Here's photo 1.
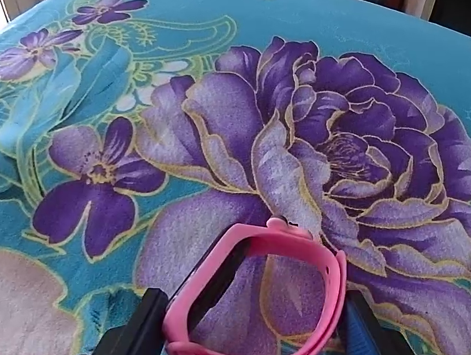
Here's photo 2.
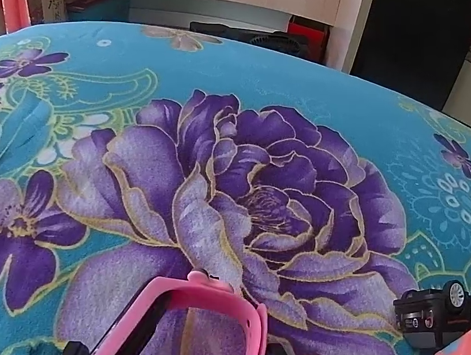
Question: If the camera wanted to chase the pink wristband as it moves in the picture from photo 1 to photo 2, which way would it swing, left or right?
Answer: left

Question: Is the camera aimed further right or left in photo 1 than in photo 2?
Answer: left

